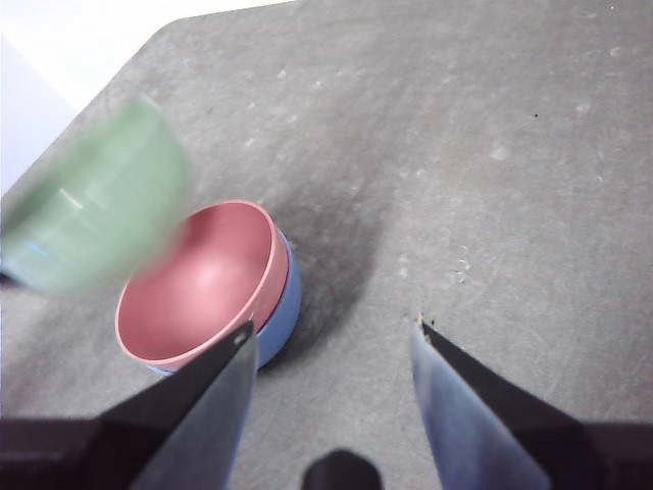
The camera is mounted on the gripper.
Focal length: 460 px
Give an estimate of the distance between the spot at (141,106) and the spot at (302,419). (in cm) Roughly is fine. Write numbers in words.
Twenty-six centimetres
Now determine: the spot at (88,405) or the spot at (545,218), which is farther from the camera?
The spot at (88,405)
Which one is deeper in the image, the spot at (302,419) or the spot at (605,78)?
The spot at (605,78)
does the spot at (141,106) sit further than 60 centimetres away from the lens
No
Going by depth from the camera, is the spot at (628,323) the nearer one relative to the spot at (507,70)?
Yes
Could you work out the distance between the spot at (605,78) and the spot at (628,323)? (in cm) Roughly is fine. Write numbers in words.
Twenty-six centimetres
